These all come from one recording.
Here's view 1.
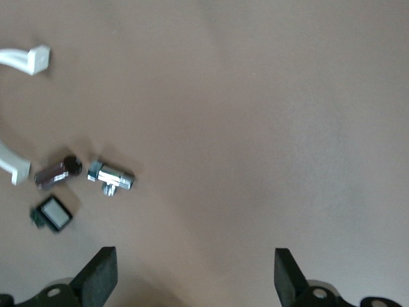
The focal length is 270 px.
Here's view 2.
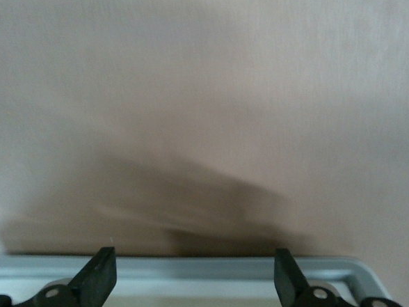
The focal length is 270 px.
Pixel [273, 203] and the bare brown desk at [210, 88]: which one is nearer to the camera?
The bare brown desk at [210, 88] sits closer.
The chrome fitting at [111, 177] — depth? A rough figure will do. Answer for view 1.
It's roughly 36 cm from the lens.
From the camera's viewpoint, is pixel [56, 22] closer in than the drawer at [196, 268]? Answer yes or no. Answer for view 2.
yes
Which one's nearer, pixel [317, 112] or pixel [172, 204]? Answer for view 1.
Going with pixel [317, 112].
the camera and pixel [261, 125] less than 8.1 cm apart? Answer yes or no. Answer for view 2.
no
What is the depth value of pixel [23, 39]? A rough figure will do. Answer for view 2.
Its depth is about 13 cm.
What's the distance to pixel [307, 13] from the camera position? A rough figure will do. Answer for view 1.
Its depth is about 25 cm.
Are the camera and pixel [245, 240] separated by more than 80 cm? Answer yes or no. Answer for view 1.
no
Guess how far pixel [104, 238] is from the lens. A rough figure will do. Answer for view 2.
Somewhere near 19 cm.
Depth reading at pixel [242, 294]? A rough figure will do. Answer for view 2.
Approximately 19 cm.
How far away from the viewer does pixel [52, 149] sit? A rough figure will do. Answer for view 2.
It's about 16 cm away.
